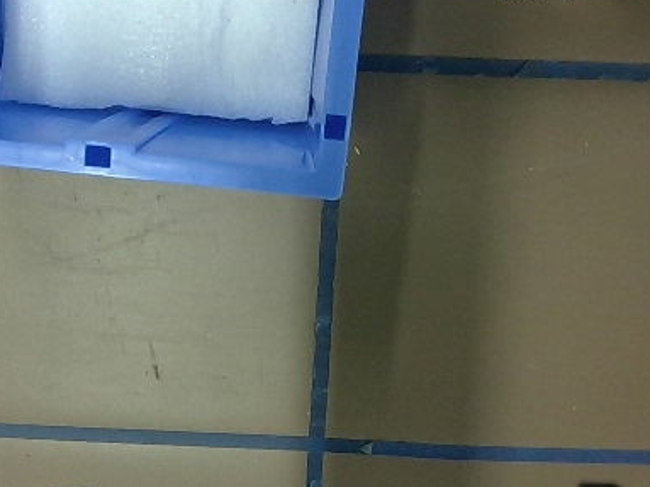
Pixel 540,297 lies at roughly forty-nine centimetres from the camera.
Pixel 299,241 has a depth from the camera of forty-seven centimetres.
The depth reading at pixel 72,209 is forty-six centimetres.
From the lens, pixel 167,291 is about forty-eight centimetres away.
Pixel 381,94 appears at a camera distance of forty-five centimetres.
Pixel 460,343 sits forty-nine centimetres from the camera.
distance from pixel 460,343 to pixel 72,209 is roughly twenty-five centimetres
